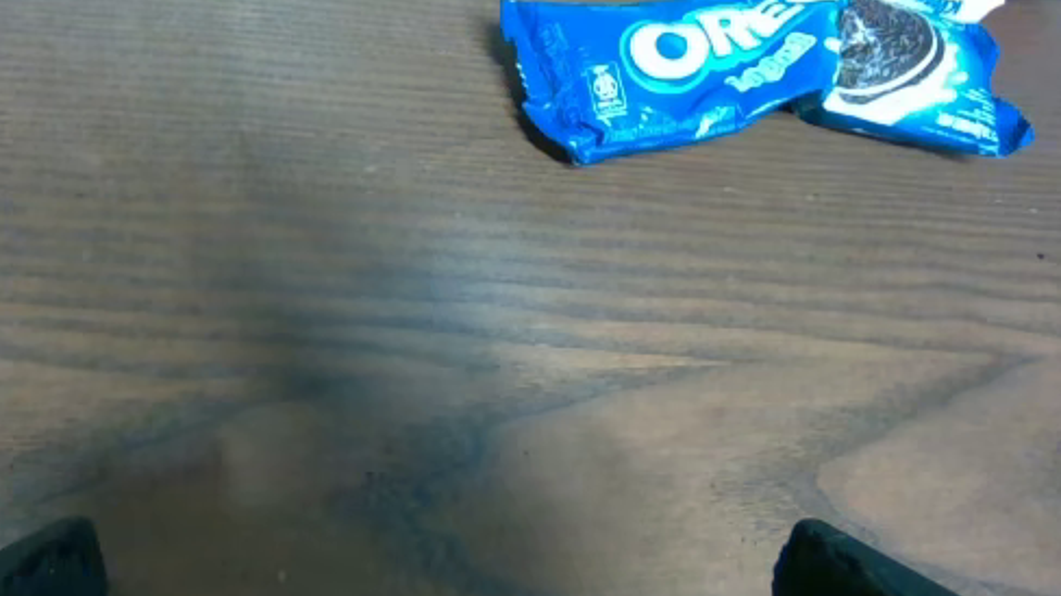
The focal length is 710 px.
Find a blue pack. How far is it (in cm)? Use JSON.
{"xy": [659, 75], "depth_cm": 21.7}
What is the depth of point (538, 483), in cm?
18.2
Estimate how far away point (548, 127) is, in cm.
21.6
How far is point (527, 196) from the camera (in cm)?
21.9
